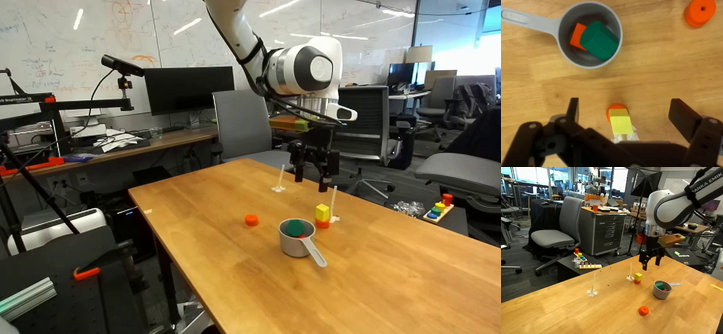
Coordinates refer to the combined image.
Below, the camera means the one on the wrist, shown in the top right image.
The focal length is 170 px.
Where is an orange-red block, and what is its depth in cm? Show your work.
Position in the image: (578, 35)
Edge pixels: (577, 47), (584, 25)
Size in the image = sqrt((584 - 577)^2 + (47 - 25)^2) = 23 px
Actual size ≈ 3.2 cm
Depth = focal length * actual size / size in the image = 170 * 3.2 / 23 = 23.7 cm
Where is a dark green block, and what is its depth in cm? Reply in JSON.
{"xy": [599, 40], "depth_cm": 20.8}
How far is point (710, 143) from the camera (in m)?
0.086
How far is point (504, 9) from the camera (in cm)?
22.6
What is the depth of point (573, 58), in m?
0.250
